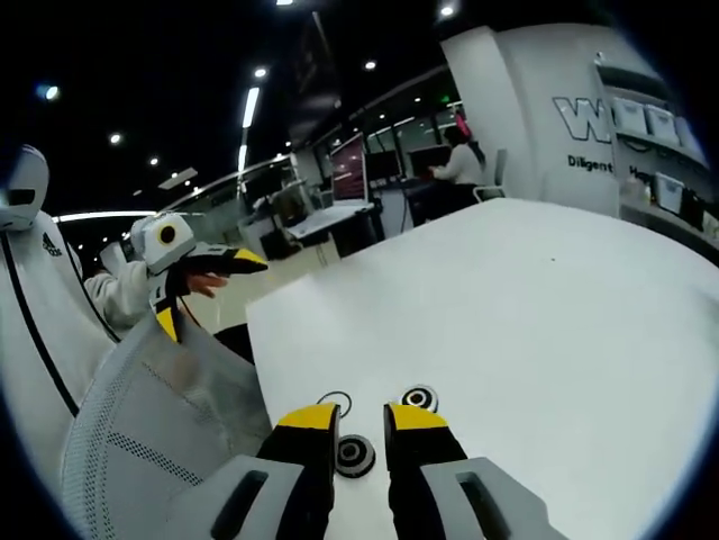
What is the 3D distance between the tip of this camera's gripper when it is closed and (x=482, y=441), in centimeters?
14.4

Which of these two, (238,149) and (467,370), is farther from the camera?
(238,149)

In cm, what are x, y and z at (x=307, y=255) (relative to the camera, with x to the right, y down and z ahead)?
(-82.0, -42.7, 345.0)

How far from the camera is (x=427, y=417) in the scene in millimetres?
82

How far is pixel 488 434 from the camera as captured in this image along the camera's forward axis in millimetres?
170

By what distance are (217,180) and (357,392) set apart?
5.66 m

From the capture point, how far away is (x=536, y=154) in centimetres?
150.6

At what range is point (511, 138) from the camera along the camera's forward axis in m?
1.59

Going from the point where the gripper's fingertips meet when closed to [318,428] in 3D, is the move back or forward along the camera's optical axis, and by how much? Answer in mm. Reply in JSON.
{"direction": "back", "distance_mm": 48}

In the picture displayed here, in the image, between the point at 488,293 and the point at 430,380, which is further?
the point at 488,293

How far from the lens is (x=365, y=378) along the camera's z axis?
0.925 ft

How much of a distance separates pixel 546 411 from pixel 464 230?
1.952ft

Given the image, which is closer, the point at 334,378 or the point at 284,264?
the point at 334,378

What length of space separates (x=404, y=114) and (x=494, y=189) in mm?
2437

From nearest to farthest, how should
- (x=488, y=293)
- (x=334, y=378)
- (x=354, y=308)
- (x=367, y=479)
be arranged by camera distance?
1. (x=367, y=479)
2. (x=334, y=378)
3. (x=488, y=293)
4. (x=354, y=308)

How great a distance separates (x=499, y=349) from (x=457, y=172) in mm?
2062

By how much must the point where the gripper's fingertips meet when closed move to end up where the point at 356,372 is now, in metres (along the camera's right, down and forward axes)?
(-0.011, 0.052, 0.168)

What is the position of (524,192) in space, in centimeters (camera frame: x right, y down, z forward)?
(153.3, -87.0, 175.0)

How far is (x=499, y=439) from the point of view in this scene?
161 mm

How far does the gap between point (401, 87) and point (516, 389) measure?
161.21 inches

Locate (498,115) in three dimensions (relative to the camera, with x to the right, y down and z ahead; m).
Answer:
(1.289, -1.607, 1.548)

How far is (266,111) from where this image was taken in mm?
2887

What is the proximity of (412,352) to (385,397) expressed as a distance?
3.00 inches

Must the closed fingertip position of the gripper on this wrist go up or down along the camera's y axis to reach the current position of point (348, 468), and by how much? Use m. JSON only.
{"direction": "down", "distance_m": 0.100}

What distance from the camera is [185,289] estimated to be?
289 mm

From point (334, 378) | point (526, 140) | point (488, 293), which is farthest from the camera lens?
point (526, 140)

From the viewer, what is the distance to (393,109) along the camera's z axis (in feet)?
10.62
